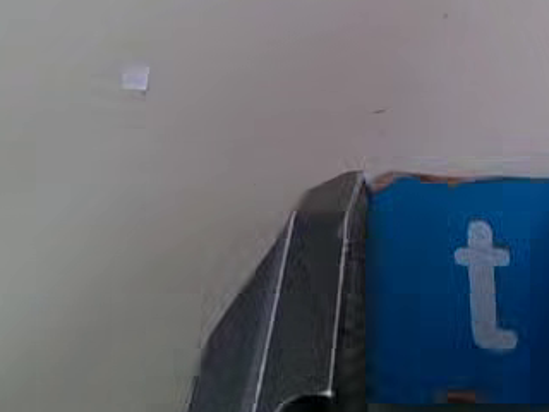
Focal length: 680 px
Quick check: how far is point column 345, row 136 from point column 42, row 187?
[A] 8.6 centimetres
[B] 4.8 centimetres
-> B
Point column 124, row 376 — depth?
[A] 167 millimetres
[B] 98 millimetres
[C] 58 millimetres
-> B
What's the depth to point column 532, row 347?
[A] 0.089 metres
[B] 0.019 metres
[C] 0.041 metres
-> A
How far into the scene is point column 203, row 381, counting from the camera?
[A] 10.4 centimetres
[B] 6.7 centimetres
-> B
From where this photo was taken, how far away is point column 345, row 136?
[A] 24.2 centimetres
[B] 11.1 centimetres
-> B
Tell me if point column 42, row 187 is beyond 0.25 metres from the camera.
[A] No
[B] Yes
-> A
